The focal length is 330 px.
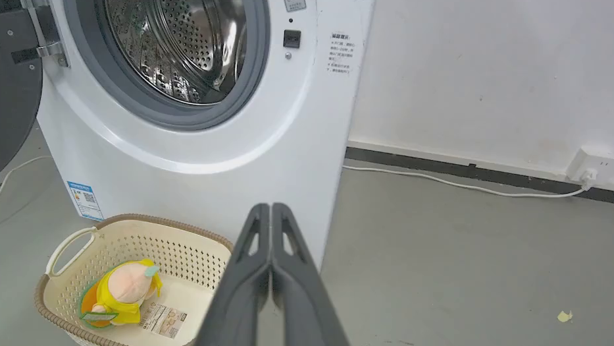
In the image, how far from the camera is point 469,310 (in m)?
0.69

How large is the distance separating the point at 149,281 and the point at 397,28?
85.4 centimetres

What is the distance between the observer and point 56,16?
484mm

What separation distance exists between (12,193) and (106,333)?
635 mm

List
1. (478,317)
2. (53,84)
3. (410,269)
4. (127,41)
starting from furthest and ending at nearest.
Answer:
(410,269) > (478,317) > (127,41) > (53,84)

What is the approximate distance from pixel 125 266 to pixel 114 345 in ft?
0.49

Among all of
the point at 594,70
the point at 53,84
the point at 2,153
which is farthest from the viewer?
the point at 594,70

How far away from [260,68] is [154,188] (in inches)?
13.25

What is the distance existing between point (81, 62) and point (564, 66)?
1.10 metres

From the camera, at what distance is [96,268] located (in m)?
0.56

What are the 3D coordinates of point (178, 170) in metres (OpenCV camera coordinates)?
(-0.244, -0.006, 0.589)

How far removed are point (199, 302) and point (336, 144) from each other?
0.41m

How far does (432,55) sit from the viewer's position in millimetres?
928

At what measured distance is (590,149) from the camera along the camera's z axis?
0.98 metres

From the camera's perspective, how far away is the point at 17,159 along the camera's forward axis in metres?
0.97

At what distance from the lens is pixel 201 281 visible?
631 millimetres

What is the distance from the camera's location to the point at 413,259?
2.606 ft

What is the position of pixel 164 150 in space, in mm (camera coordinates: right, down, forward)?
(-269, -44, 588)

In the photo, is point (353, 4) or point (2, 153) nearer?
point (353, 4)

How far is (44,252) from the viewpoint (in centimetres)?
67.3

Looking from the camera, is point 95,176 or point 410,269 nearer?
point 95,176

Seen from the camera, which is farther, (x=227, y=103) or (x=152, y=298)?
(x=152, y=298)

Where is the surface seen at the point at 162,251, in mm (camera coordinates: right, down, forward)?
(-295, 159, 621)
